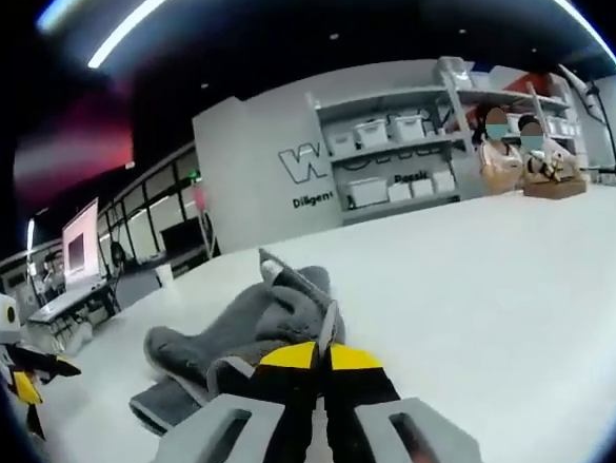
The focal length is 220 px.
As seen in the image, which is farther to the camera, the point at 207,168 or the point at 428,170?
the point at 207,168

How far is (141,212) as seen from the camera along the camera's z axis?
12.600 feet

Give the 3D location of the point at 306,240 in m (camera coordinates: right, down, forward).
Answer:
(-0.004, 0.041, 0.961)

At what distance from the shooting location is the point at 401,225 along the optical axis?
765 millimetres

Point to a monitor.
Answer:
(79, 248)

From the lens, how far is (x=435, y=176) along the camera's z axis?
2122mm

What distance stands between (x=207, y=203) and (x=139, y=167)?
2.425m

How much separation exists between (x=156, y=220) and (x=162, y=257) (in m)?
1.876

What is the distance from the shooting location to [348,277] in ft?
1.394

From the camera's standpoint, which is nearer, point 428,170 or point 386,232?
point 386,232

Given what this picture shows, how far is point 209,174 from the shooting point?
283.3 centimetres

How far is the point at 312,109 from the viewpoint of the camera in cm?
196.8

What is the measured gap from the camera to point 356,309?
0.983 feet

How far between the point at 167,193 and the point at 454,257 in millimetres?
4530

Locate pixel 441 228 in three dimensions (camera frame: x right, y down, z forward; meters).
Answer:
(0.397, -0.013, 0.580)

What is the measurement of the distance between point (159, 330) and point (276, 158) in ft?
9.050

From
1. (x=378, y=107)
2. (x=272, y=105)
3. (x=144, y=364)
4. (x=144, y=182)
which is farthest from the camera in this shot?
(x=144, y=182)

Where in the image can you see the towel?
(251, 327)

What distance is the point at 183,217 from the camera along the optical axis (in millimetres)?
3679
